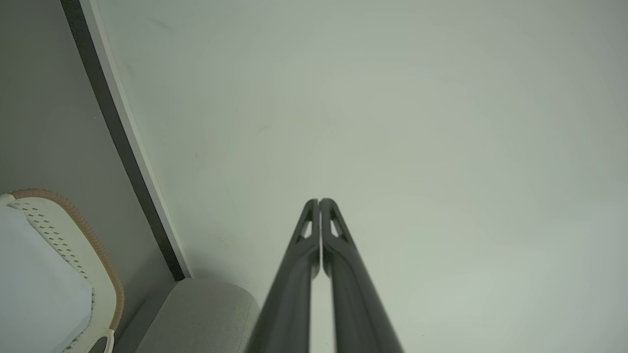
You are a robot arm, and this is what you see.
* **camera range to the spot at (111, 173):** 578 millimeters.
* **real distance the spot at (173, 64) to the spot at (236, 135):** 190 millimeters.
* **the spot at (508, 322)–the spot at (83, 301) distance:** 1344 millimeters.
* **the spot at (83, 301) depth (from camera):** 413 millimeters.
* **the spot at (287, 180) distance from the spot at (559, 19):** 661 millimeters.
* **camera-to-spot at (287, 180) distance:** 629 millimeters.
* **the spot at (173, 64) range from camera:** 493 millimeters.
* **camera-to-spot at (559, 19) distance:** 430 millimeters.
